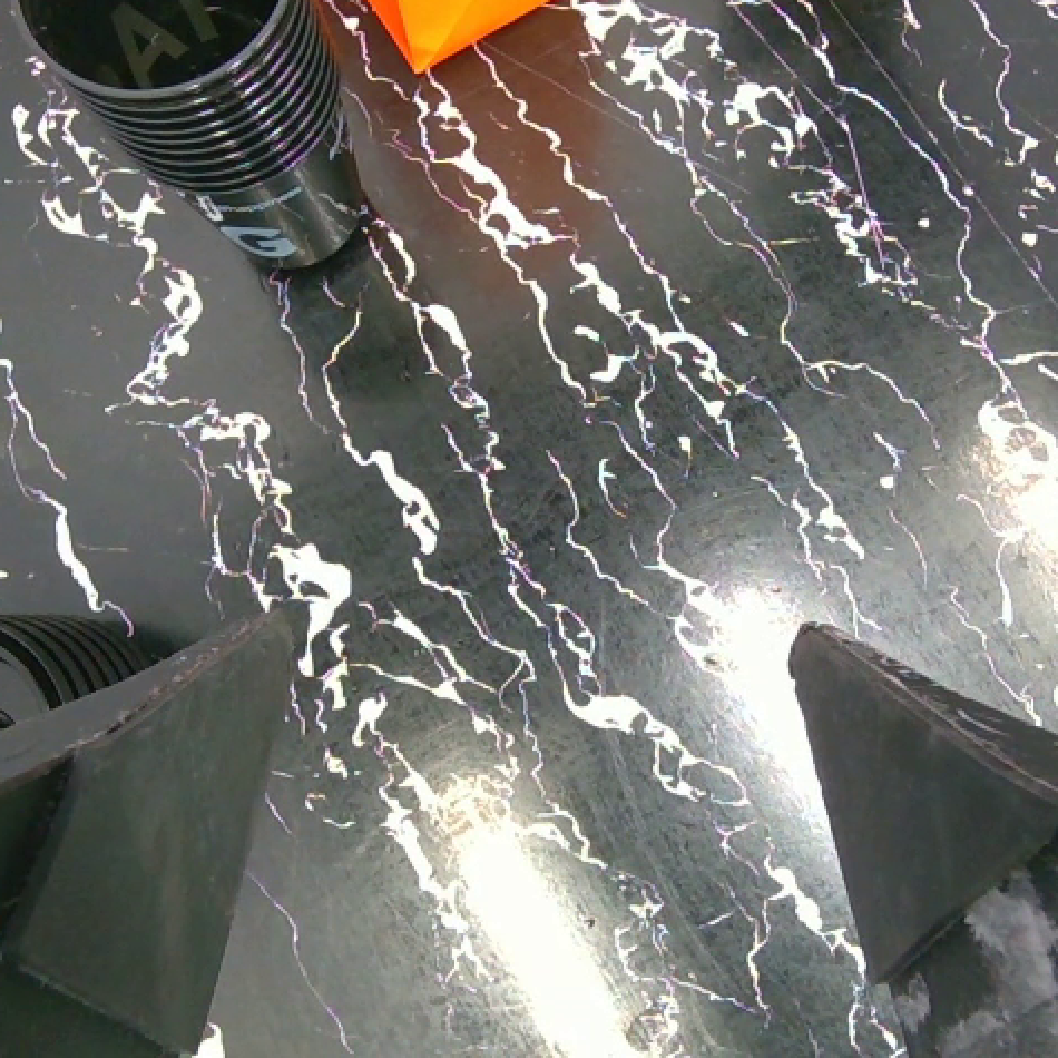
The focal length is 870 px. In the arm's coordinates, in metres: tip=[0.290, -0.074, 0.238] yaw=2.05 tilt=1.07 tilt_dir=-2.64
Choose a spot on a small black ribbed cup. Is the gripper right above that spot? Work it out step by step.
Small black ribbed cup: pixel (214, 83)
Spot straight below the gripper: (567, 682)
Gap right in the image ≈ -0.110 m
Gap up in the image ≈ 0.177 m
Image right, in the arm's axes = (cos(yaw), sin(yaw)) = (cos(2.05), sin(2.05)) = (-0.461, 0.887)
Image up, in the arm's axes = (-sin(yaw), cos(yaw)) = (-0.887, -0.461)
Move = gap right * image right + gap up * image up = -0.110 * (-0.461, 0.887) + 0.177 * (-0.887, -0.461) = (-0.106, -0.179) m
Target = tip + move = (0.290, -0.074) + (-0.106, -0.179) = (0.184, -0.253) m
Distance to move = sqrt((-0.106)^2 + (-0.179)^2) = 0.208 m
Lined up (within 0.02 m)? 0.208 >= 0.02, so no
